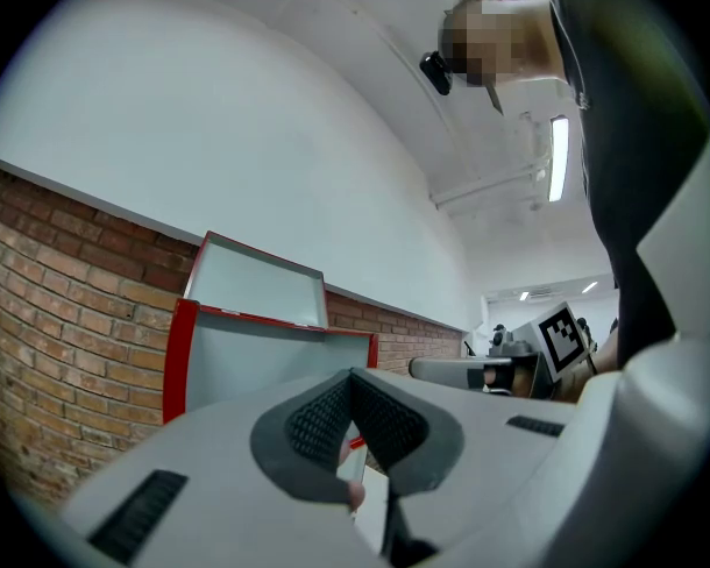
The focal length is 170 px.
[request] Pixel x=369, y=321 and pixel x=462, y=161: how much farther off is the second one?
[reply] around 0.688 m
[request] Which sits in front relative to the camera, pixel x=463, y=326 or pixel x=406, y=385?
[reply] pixel x=406, y=385
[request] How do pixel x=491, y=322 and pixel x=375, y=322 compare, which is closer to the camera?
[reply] pixel x=375, y=322
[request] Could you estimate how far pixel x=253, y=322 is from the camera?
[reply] around 0.316 m
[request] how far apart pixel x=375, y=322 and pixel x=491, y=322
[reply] around 6.415 m
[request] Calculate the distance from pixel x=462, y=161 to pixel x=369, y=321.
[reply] around 2.194 m
